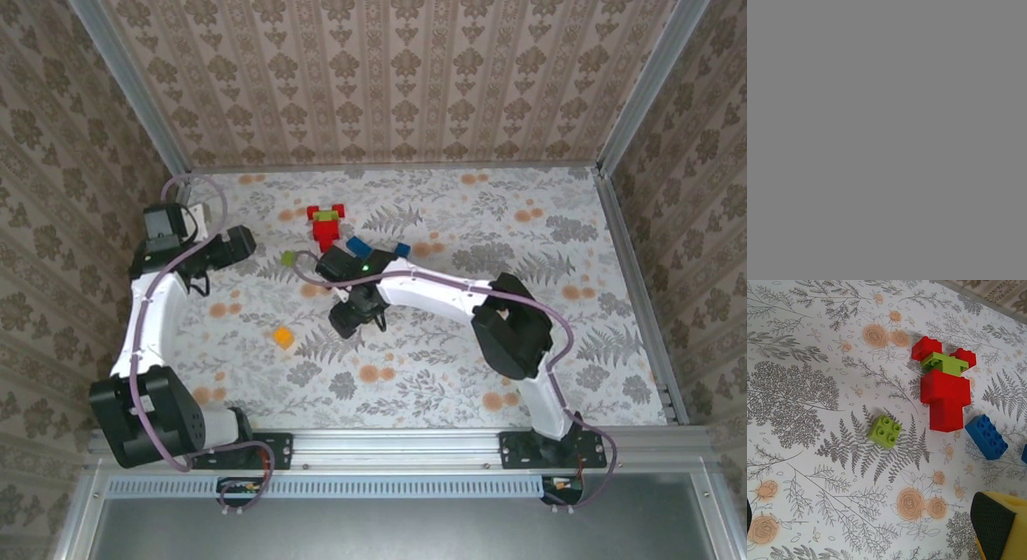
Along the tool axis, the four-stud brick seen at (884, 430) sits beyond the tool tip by 7 inches.
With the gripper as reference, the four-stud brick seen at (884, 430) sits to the right.
